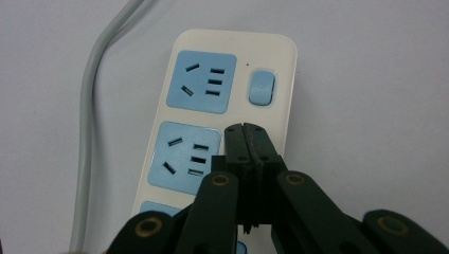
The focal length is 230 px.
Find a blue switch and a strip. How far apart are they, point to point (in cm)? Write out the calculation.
Blue switch: pixel (262, 88), depth ~ 11.6 cm
Strip: pixel (233, 48), depth ~ 12.5 cm
Offset across the image ~ 2.7 cm
Depth offset = 12.5 - 11.6 = 0.9 cm
Distance = sqrt(offset across the image**2 + depth offset**2) = sqrt(2.7**2 + 0.9**2) = 2.8 cm
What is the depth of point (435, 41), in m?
0.135
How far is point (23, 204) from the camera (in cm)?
16.1
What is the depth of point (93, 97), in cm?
16.9
